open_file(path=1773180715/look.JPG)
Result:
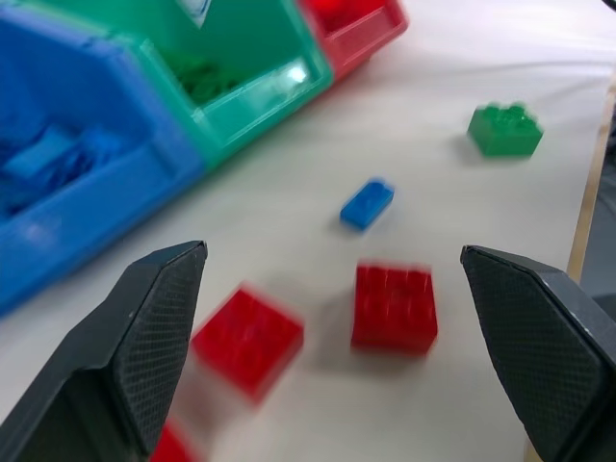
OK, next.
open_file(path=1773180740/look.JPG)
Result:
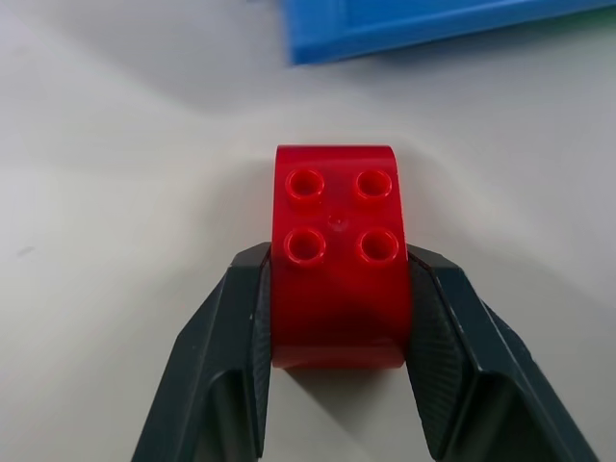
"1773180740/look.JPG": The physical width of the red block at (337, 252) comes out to 30 millimetres.
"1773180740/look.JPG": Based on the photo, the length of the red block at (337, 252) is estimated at 55 millimetres.
